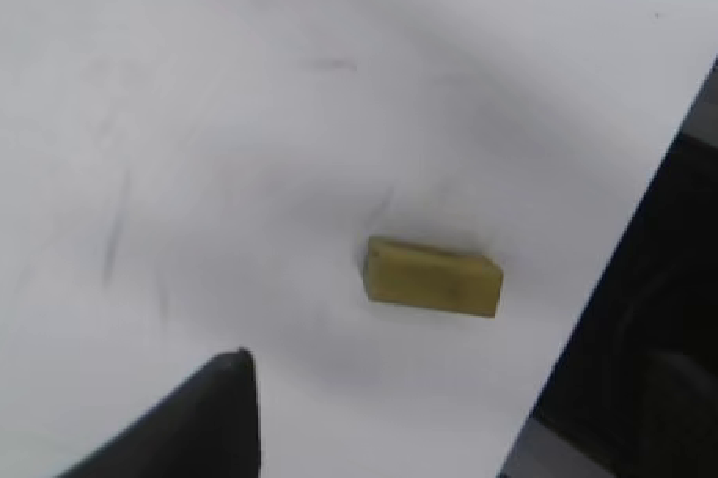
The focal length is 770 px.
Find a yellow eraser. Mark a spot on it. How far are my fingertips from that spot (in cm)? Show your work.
Where the fingertips would meet: at (447, 403), depth: about 12.0 cm
Yellow eraser: at (432, 277), depth: about 18.8 cm
Forward = object depth - fingertip depth = 18.8 - 12.0 = 6.8 cm
Right of the fingertips: about -0.2 cm
Down from the fingertips: about -1.3 cm
Straight-line distance = sqrt(forward^2 + right^2 + down^2) = sqrt(6.8^2 + (-0.2)^2 + (-1.3)^2) = 6.9 cm
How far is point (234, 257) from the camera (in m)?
0.194
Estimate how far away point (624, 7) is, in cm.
20.2
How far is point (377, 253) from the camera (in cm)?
18.8
